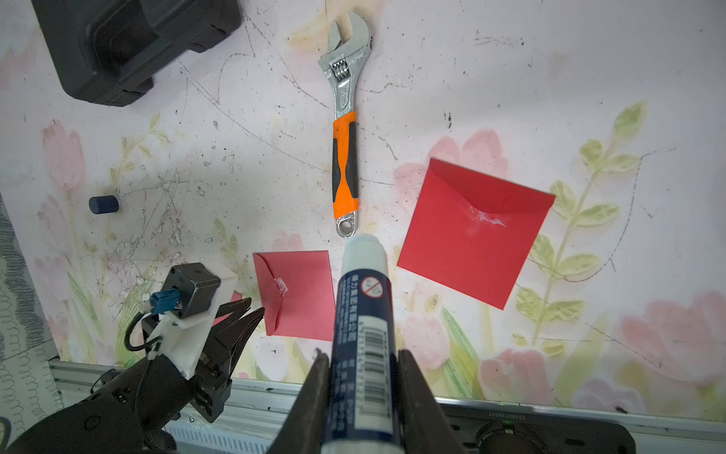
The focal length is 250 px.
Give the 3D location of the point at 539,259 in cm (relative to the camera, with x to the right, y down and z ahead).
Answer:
(16.4, 3.2, 23.2)

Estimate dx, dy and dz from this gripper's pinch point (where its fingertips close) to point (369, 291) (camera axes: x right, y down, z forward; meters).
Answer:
(0.003, -0.026, 0.002)

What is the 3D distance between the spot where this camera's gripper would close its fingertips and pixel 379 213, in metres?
0.187

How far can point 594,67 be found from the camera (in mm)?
196

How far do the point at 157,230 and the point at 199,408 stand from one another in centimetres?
25.7

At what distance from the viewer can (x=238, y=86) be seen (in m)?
0.298

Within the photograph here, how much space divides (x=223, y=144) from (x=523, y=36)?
0.329 m

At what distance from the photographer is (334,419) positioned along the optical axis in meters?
0.066

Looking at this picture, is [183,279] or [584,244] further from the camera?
[584,244]

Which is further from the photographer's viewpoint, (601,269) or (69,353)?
(69,353)

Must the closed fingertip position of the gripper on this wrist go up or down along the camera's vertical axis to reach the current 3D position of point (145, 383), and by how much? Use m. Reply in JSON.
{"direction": "down", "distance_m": 0.075}

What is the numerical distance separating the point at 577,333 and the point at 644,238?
0.093 m

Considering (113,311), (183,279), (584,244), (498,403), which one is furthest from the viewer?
(113,311)

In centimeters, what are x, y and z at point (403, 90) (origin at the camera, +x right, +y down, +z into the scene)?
(4.2, -11.7, 24.2)

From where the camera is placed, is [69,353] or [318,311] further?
[69,353]

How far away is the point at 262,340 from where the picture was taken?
358 mm

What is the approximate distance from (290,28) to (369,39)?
0.094m

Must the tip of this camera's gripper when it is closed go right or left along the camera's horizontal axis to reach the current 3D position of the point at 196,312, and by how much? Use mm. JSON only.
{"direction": "left", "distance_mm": 135}

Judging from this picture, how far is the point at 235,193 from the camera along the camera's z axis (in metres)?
0.327

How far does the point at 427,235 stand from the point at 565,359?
0.546 feet

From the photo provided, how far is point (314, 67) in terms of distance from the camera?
0.265 meters

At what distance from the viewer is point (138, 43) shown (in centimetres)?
29.7

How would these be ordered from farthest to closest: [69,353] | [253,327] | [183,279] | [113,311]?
[69,353] > [113,311] > [253,327] > [183,279]

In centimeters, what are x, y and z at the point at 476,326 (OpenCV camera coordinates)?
(12.0, 10.0, 26.1)

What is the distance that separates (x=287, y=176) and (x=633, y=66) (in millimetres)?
315

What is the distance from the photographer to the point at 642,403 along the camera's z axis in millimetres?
227

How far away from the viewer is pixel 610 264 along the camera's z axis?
216 mm
